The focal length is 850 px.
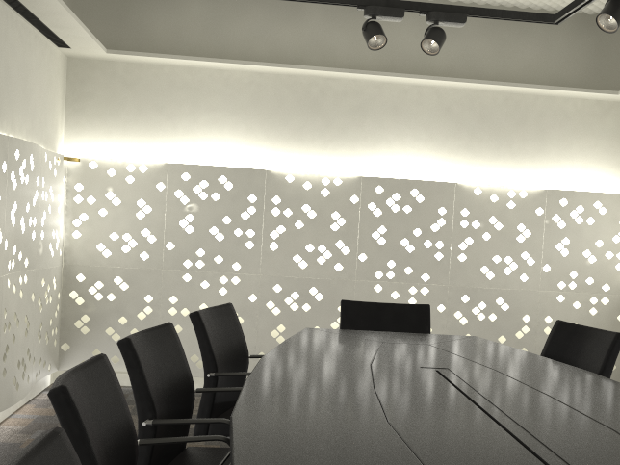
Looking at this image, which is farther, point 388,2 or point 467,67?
point 467,67

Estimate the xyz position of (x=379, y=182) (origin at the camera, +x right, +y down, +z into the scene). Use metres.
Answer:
(0.44, -0.31, 5.33)

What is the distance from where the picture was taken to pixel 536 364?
2.87 metres

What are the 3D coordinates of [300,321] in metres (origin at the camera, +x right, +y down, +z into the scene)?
(-0.06, 0.55, 5.32)

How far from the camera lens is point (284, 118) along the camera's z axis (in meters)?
5.45

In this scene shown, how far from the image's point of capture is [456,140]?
5.51m

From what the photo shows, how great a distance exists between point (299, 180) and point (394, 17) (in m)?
1.71

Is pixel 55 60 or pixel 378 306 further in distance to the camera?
pixel 55 60

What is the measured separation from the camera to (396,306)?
389 centimetres

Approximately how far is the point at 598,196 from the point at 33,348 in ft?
11.6

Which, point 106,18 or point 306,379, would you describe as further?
point 106,18

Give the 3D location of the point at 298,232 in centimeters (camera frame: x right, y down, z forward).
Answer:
(-7, 0, 532)

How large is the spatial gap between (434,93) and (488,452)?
4.08 meters

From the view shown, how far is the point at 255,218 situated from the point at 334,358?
2626mm

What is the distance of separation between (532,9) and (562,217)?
136 cm

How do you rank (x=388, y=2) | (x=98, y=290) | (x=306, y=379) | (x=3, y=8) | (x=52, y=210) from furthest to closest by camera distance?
1. (x=98, y=290)
2. (x=52, y=210)
3. (x=3, y=8)
4. (x=388, y=2)
5. (x=306, y=379)

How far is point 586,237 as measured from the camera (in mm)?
5414

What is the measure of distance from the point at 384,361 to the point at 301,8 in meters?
3.27

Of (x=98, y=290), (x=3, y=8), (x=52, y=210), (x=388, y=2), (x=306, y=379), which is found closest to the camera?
(x=306, y=379)

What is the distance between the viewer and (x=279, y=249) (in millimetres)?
5305

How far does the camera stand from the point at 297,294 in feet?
17.9

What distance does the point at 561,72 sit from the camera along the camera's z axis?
5.54 m

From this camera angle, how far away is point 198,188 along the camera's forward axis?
5426 mm
